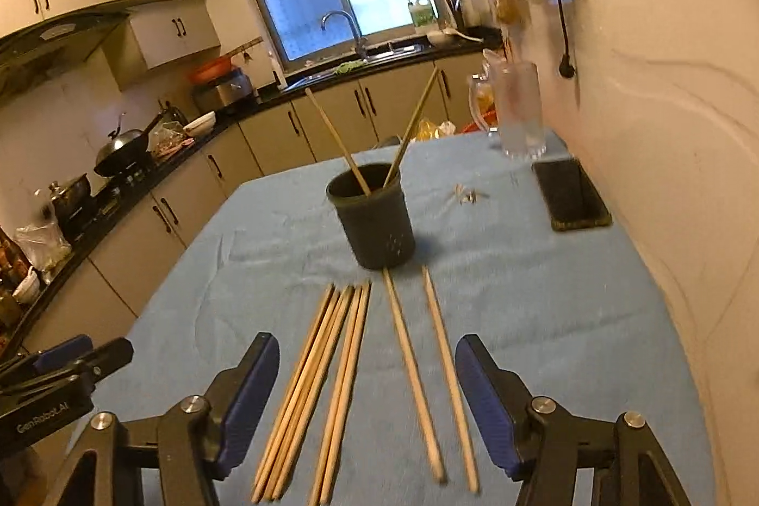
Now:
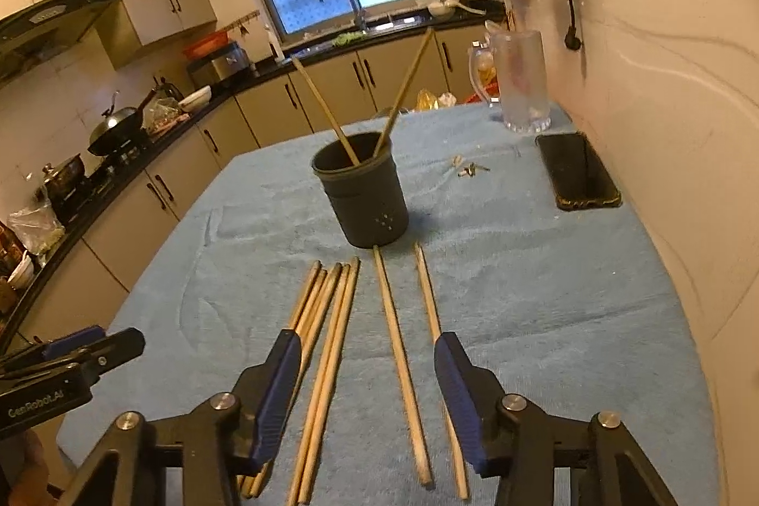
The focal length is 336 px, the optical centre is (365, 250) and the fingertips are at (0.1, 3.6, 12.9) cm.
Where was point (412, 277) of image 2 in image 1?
[420, 296]
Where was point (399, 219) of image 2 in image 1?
[407, 243]
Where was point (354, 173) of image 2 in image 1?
[365, 201]
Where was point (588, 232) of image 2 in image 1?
[581, 251]
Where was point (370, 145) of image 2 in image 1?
[380, 175]
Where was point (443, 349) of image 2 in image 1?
[467, 354]
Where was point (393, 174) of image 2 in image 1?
[402, 202]
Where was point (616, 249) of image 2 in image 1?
[608, 265]
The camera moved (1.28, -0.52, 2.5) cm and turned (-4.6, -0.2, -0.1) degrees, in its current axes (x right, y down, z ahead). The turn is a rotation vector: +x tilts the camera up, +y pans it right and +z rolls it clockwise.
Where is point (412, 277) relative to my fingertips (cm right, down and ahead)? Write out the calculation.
Match in image 1: (420, 296)
Lens distortion: small
With the camera's turn undone = (420, 296) rotated by (4.6, 0.2, 0.1) degrees = (421, 269)
Shift in x = 421 − 412 = 9 px, too small to triangulate
Depth ≈ 30.3 cm
Right of the camera = (x − centre x) × depth / focal length = (412 − 365) × 30.3 / 336 = 4.2 cm
Down from the camera = (y − centre y) × depth / focal length = (277 − 250) × 30.3 / 336 = 2.4 cm
Offset = (right, down, depth) − fingertips = (4.2, 2.4, 30.3) − (0.1, 3.6, 12.9) = (4.1, -1.2, 17.4) cm
If I closed now, would that point be between the fingertips? no
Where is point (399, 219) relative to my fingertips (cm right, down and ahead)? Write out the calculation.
Match in image 1: (407, 243)
Lens distortion: small
With the camera's turn undone = (407, 243) rotated by (4.6, 0.2, 0.1) degrees = (408, 216)
Shift in x = 408 − 399 = 9 px, too small to triangulate
Depth ≈ 34.0 cm
Right of the camera = (x − centre x) × depth / focal length = (399 − 365) × 34.0 / 336 = 3.4 cm
Down from the camera = (y − centre y) × depth / focal length = (219 − 250) × 34.0 / 336 = -3.1 cm
Offset = (right, down, depth) − fingertips = (3.4, -3.1, 34.0) − (0.1, 3.6, 12.9) = (3.3, -6.7, 21.1) cm
If I closed now, would that point be between the fingertips? no
